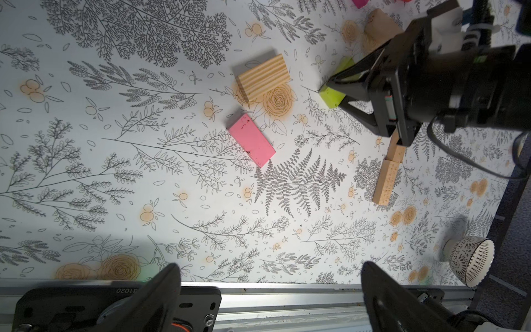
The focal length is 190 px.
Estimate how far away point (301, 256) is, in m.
0.305
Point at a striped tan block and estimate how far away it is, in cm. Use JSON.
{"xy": [263, 77], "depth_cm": 21.5}
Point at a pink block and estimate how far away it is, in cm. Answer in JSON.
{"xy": [250, 139], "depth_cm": 22.4}
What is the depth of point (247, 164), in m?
0.243
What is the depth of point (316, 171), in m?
0.285
